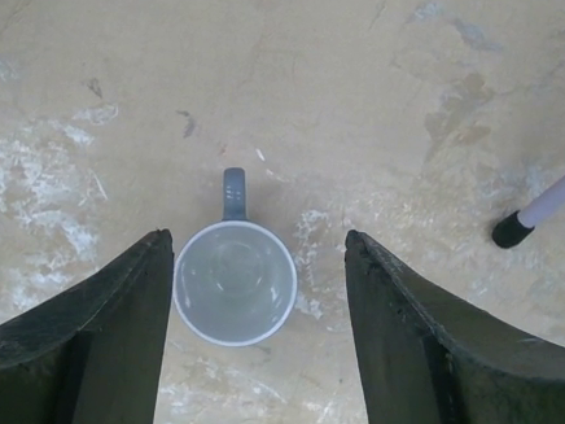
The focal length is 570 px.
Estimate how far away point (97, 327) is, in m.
0.084
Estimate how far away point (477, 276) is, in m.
0.404
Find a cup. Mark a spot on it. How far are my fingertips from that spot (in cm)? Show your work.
Where the fingertips would meet: at (256, 275), depth ≈ 14.8 cm
Cup: at (235, 283), depth ≈ 31.5 cm
Forward = object depth − fingertip depth = 31.5 − 14.8 = 16.7 cm
Right of the fingertips ≈ -1.4 cm
Down from the fingertips ≈ 3.4 cm
Straight-line distance = √(forward² + right² + down²) = √(16.7² + (-1.4)² + 3.4²) = 17.1 cm
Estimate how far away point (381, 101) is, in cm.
40.6
